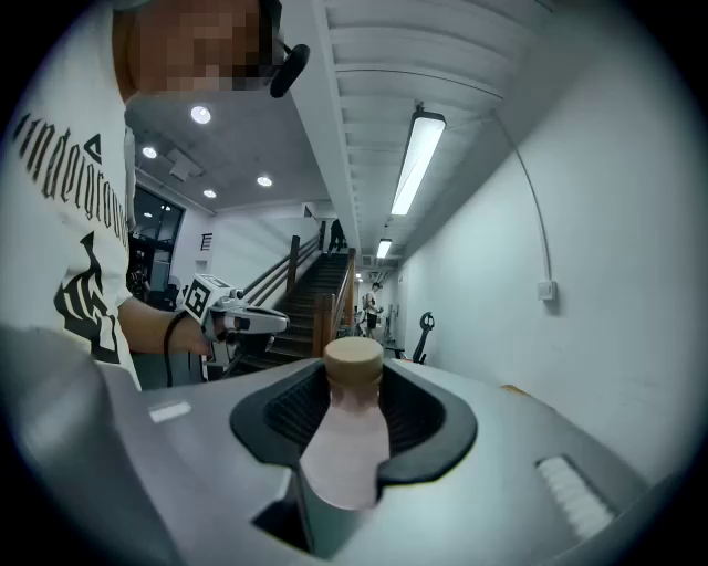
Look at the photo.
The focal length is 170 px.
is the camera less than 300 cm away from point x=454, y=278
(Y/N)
Y
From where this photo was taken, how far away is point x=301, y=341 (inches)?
88.9 in
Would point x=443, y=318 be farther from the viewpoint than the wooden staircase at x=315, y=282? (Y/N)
N
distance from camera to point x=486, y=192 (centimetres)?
104.2 cm
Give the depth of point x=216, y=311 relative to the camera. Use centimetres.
24.5 cm
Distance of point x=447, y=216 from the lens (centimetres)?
180.5 cm
